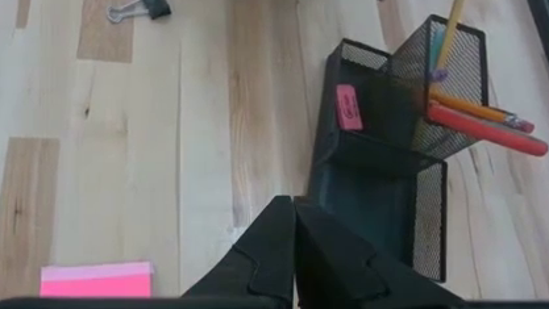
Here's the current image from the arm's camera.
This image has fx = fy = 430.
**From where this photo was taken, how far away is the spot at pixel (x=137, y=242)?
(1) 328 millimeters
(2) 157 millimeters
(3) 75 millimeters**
1

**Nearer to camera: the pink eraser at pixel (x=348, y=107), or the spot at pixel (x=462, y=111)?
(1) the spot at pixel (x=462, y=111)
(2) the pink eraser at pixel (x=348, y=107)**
1

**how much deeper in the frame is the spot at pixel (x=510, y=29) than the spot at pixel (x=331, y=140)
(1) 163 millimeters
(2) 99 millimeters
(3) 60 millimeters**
1

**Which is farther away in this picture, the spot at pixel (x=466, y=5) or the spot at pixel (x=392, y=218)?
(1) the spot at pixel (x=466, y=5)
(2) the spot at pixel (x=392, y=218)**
1

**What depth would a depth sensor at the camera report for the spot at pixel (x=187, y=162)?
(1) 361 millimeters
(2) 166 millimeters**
1

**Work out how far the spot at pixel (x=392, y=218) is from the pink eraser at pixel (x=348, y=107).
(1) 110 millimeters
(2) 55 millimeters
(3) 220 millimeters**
1

